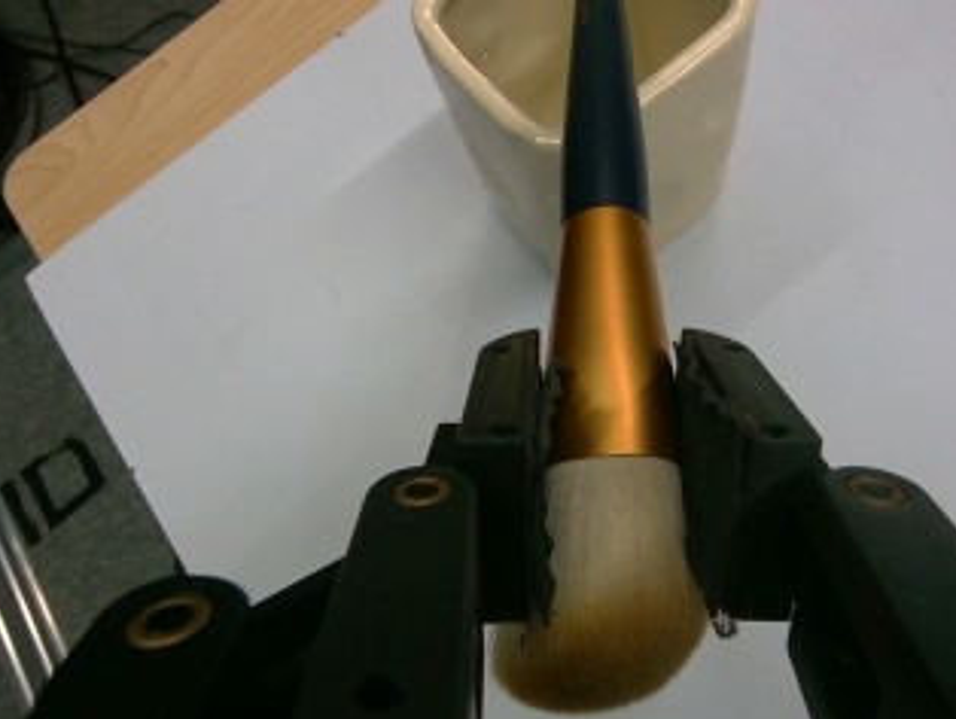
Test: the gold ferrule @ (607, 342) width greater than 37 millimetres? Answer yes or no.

no

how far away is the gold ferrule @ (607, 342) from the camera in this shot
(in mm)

99

